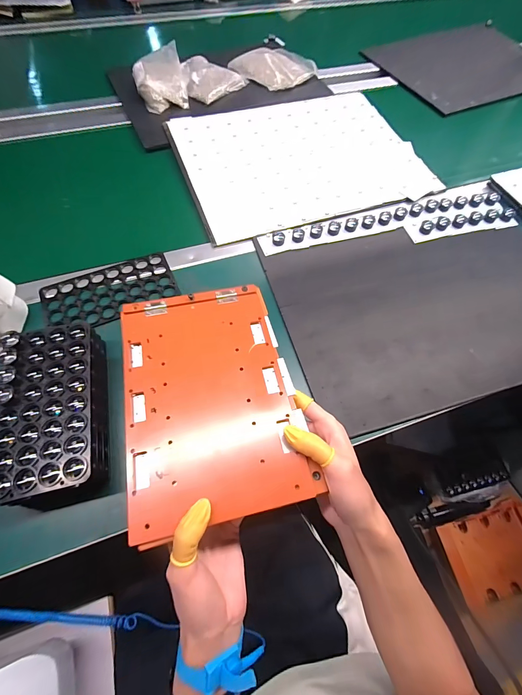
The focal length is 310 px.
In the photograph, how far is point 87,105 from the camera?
0.725 meters

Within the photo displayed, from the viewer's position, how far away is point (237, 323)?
361 mm

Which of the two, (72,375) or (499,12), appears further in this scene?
(499,12)

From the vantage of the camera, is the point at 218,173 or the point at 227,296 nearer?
the point at 227,296

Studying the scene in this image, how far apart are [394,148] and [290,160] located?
0.780 feet

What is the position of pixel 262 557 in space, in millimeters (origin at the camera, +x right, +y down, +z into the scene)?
(2, 353, 521)

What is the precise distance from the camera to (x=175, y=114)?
70.4 cm

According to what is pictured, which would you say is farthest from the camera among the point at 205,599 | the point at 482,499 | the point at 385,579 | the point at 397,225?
the point at 482,499

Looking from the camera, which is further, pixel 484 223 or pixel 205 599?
pixel 484 223

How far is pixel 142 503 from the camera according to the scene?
0.266m

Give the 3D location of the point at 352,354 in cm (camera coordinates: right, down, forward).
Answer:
(13.2, 1.0, 44.9)

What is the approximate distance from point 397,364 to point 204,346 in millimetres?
270

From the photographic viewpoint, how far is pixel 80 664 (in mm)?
427

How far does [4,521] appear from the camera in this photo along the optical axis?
0.333 meters

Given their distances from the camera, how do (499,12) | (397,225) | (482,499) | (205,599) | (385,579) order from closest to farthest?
1. (205,599)
2. (385,579)
3. (397,225)
4. (482,499)
5. (499,12)

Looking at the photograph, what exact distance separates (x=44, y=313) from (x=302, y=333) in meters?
0.384

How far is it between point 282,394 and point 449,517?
80.3cm

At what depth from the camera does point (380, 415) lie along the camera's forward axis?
410mm

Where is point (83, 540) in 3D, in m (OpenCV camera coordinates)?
(-0.204, 0.221, 0.355)

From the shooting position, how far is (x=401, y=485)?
84.9cm

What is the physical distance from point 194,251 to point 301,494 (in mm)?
416

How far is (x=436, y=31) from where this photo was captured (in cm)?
102.9

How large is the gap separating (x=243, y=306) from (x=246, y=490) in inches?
7.92
